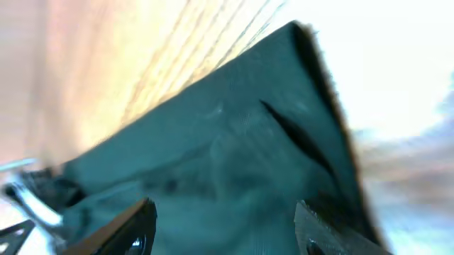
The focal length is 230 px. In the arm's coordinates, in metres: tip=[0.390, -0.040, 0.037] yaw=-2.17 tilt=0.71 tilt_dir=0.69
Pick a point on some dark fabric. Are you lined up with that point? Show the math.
Dark fabric: at (235, 151)
Going straight down, the gripper lands at: (273, 175)
Gap right in the image ~ -0.026 m
Gap up in the image ~ 0.008 m
Image right, in the arm's axes = (cos(yaw), sin(yaw)) = (cos(-2.17), sin(-2.17)) = (-0.564, -0.826)
Image up, in the arm's axes = (-sin(yaw), cos(yaw)) = (0.826, -0.564)
Move = gap right * image right + gap up * image up = -0.026 * (-0.564, -0.826) + 0.008 * (0.826, -0.564) = (0.021, 0.017) m
Goal = tip + move = (0.390, -0.040) + (0.021, 0.017) = (0.411, -0.023) m
Distance to move = sqrt(0.021**2 + 0.017**2) = 0.027 m
Lined up (within 0.02 m)? 0.027 >= 0.02, so no
